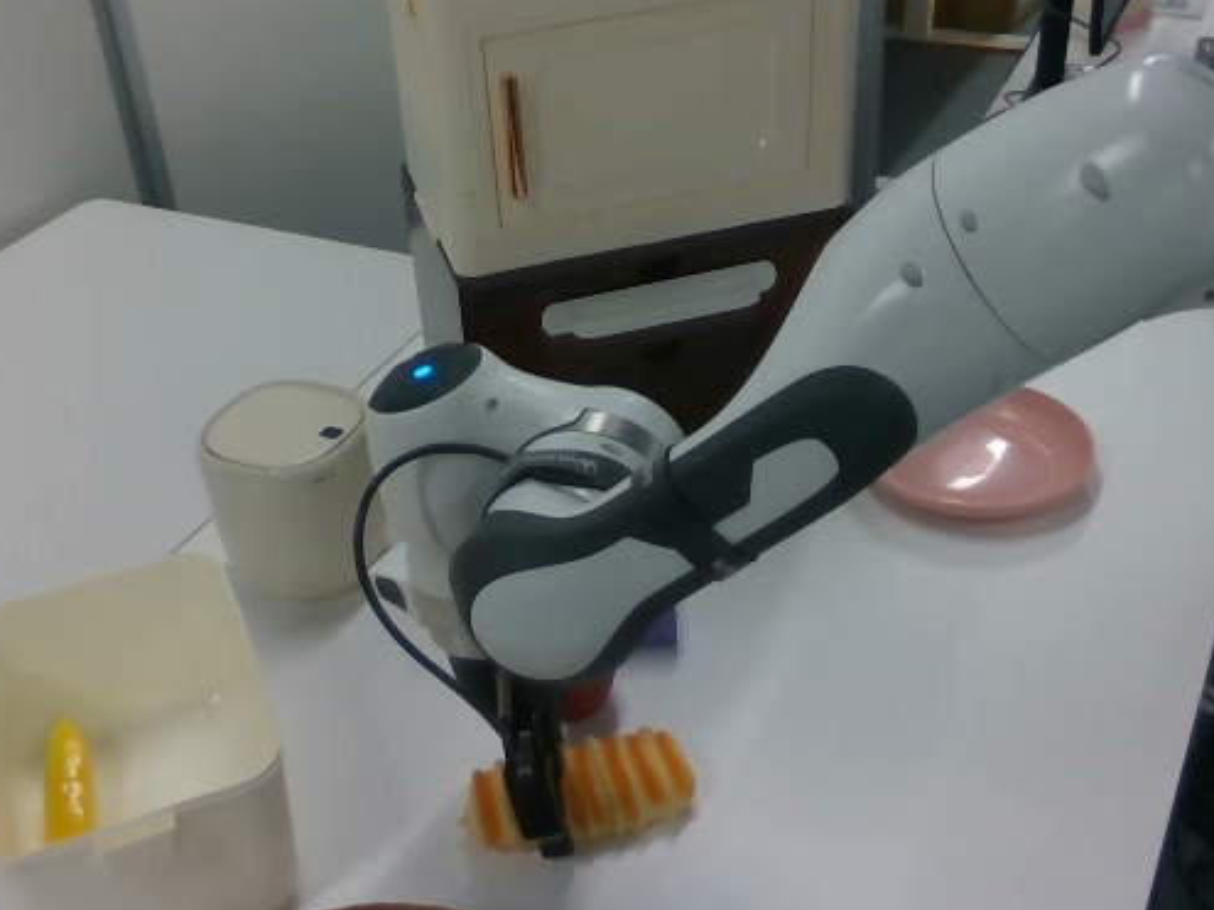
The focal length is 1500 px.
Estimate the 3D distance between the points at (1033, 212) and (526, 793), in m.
0.476
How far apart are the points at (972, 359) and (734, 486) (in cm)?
11.7
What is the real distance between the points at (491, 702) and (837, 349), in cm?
36.4
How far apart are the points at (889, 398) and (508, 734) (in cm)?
38.2
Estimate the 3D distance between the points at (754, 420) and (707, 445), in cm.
2.8
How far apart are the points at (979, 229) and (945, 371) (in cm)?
6.4
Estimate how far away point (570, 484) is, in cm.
75.3
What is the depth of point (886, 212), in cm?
66.2
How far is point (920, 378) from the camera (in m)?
0.647
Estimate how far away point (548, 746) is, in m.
0.938
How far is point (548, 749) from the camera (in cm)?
93.7
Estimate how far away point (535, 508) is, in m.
0.740
